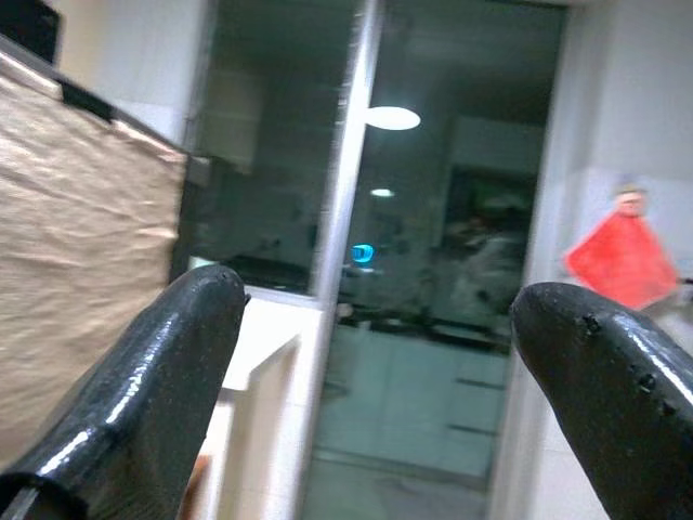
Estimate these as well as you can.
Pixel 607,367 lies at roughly 7.0 cm from the camera.
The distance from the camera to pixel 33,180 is 30.7 cm.
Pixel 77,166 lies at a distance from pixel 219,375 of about 33.4 cm.
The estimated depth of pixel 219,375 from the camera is 8.8 cm.
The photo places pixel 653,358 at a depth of 6.4 cm.
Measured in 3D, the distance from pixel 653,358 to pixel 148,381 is 7.4 cm.
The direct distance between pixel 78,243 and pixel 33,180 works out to 6.7 cm.
